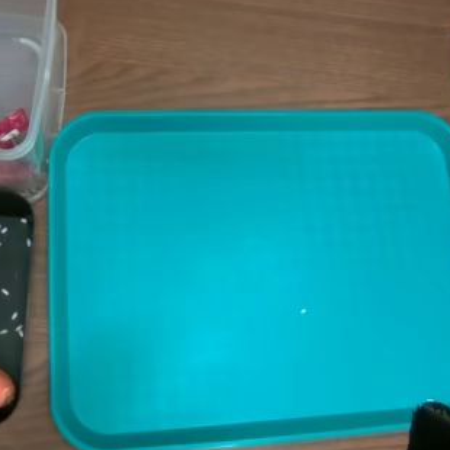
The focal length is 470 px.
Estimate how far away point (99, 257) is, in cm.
42.2
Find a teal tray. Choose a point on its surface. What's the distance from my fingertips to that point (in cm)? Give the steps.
Where the fingertips would meet: at (182, 420), depth ≈ 9.5 cm
Teal tray: at (275, 309), depth ≈ 43.0 cm
Ahead = object depth − fingertip depth = 43.0 − 9.5 = 33.5 cm
Right of the fingertips ≈ 8.1 cm
Down from the fingertips ≈ 1.7 cm
Distance = √(ahead² + right² + down²) = √(33.5² + 8.1² + 1.7²) = 34.5 cm
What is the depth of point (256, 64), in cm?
48.8
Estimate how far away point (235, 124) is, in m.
0.46
